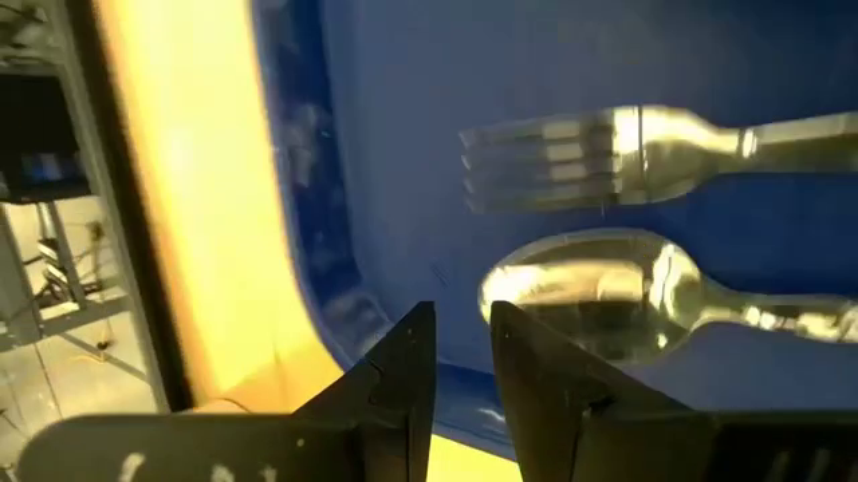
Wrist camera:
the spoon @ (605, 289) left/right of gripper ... right
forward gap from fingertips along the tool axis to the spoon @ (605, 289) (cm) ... 1.1
